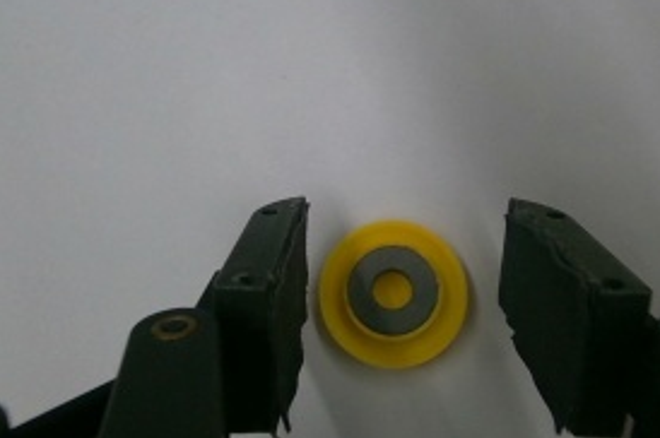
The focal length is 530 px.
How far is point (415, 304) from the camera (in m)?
0.106
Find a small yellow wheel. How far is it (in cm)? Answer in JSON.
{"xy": [391, 282], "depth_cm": 11.0}
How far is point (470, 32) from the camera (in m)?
0.132
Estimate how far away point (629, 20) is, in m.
0.131
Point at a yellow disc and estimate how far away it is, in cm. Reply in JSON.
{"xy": [405, 350], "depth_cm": 10.4}
